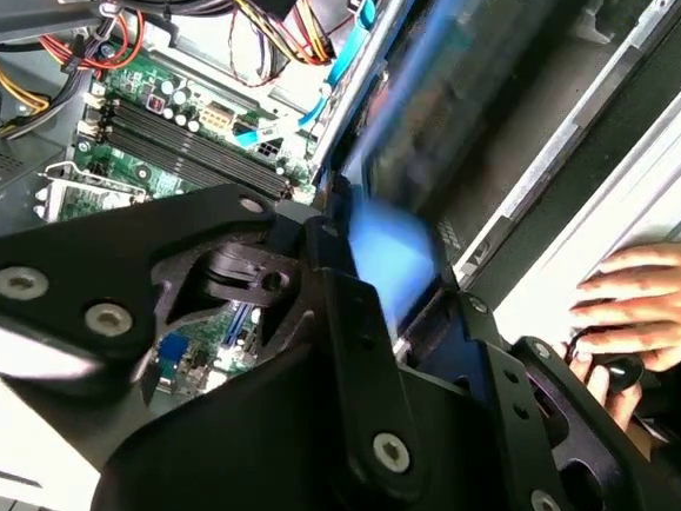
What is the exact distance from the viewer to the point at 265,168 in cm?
33.8

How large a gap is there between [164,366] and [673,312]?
1.399 ft

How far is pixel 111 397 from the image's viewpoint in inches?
2.64

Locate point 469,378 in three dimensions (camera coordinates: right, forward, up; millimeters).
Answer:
(28, 100, -27)

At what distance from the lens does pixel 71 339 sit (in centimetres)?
6.1

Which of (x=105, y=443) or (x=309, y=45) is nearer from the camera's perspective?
(x=105, y=443)

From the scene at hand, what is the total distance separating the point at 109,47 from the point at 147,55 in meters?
0.023

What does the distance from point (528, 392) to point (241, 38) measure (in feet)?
0.962

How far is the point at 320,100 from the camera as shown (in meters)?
0.262

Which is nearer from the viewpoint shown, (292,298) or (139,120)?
(292,298)

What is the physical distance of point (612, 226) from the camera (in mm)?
383

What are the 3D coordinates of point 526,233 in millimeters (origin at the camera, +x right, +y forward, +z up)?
(78, 193, 9)

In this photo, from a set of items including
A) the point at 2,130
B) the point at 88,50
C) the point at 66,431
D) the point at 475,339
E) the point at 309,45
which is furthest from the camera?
the point at 2,130

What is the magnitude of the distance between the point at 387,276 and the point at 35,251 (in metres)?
0.091

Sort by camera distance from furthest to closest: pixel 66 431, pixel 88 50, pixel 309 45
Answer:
1. pixel 88 50
2. pixel 309 45
3. pixel 66 431

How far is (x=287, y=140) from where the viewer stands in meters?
0.330

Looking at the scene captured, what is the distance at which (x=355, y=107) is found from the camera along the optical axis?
192mm

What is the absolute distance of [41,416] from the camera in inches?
2.40

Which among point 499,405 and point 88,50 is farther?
point 88,50

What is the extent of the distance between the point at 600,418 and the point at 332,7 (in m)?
0.284

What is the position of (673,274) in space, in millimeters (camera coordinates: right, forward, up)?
(267, 365, -16)

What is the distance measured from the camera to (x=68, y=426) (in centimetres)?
6.2
